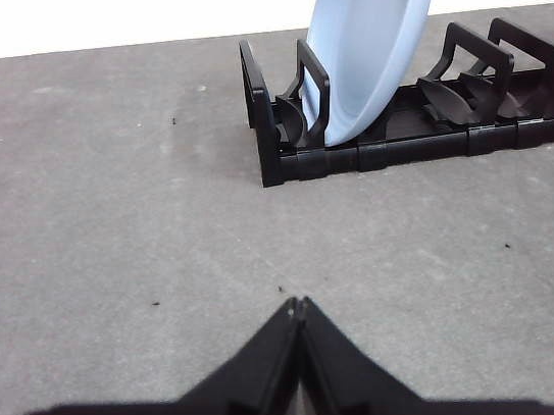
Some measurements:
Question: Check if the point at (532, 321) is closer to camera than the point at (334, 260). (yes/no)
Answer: yes

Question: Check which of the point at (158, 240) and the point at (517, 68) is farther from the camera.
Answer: I think the point at (517, 68).

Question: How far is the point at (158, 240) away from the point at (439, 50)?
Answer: That's roughly 17.9 inches.

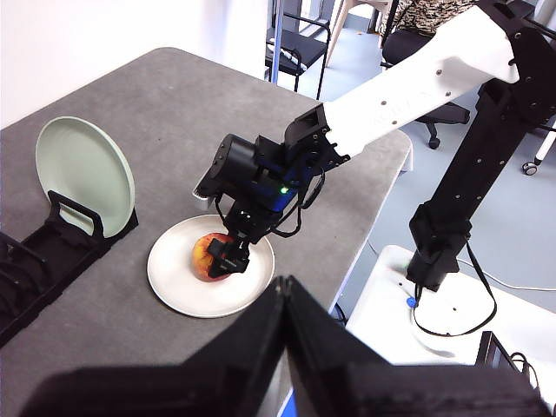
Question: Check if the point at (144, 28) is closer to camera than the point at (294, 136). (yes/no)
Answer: no

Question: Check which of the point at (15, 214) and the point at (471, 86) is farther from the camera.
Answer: I think the point at (15, 214).

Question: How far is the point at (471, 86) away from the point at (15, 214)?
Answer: That's roughly 28.9 inches.

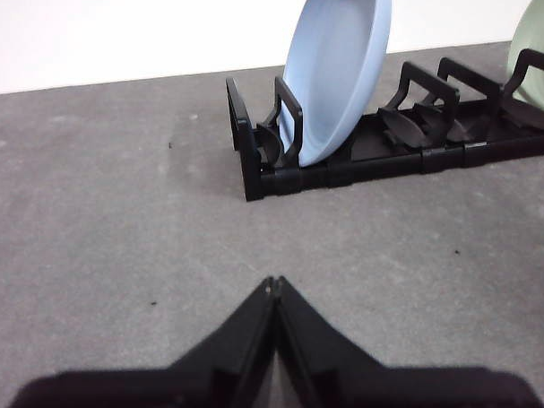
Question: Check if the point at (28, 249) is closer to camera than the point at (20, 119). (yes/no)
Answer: yes

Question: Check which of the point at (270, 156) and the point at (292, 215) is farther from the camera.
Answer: I think the point at (270, 156).

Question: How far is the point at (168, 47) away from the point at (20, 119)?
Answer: That's roughly 10.0 inches.

